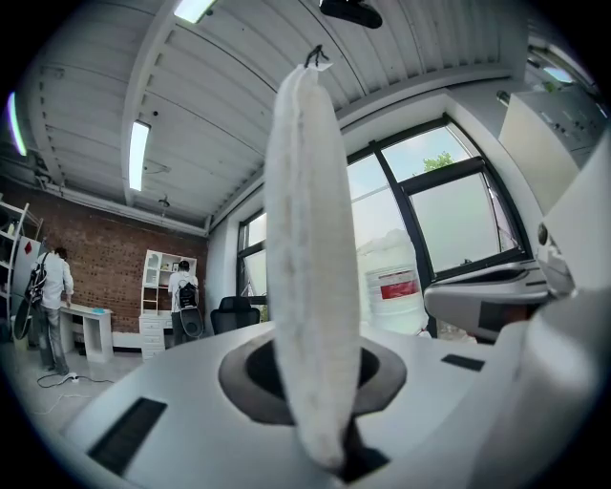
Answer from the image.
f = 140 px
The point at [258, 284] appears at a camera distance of 2.24 metres.
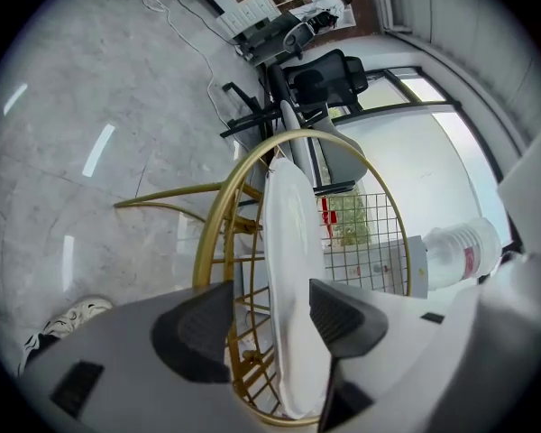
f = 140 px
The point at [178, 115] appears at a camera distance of 0.48 metres.
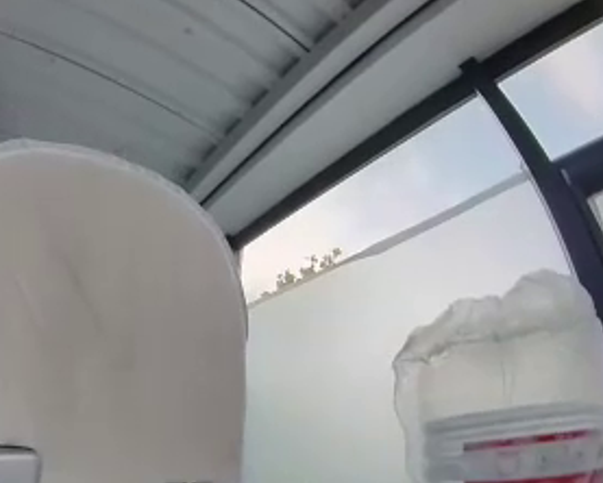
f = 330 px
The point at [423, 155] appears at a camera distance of 1.48 metres.
